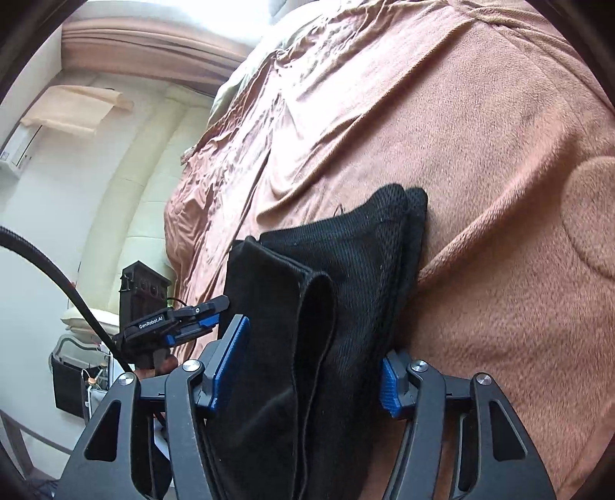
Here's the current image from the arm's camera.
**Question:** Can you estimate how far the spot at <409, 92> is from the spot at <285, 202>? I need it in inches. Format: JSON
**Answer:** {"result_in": 6.1}

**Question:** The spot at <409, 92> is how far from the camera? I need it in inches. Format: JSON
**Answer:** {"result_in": 5.0}

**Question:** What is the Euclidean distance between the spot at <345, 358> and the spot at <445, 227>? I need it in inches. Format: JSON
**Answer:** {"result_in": 2.9}

